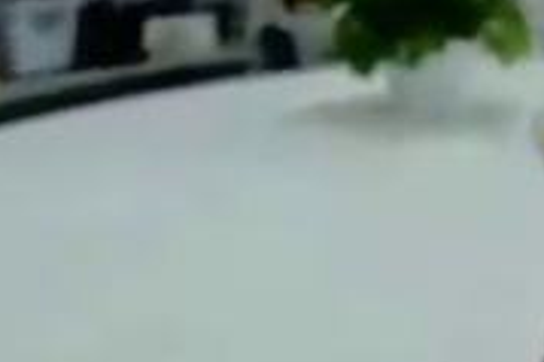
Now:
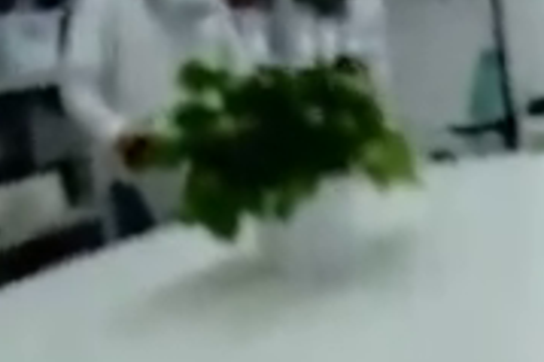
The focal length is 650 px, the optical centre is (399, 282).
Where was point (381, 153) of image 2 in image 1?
[501, 28]
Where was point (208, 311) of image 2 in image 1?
[335, 128]
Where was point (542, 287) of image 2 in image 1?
out of view
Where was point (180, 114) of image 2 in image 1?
out of view
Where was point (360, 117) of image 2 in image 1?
out of view
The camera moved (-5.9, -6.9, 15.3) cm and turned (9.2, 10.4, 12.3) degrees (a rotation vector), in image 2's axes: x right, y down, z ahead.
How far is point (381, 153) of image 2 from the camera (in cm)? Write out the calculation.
Match in image 1: (501, 28)
Lens distortion: too large to triangulate
Depth by eye ≈ 80.0 cm
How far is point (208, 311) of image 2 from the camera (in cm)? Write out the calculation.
Match in image 1: (335, 128)
Lens distortion: too large to triangulate
Depth by eye ≈ 75.1 cm
